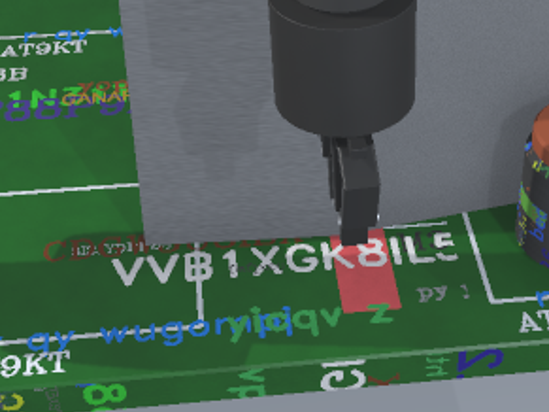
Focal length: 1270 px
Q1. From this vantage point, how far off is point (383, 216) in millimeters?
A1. It's 900 millimetres away.

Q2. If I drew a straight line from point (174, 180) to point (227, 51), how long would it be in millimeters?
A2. Best guess: 109 millimetres.

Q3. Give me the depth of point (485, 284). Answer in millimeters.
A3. Around 861 millimetres.

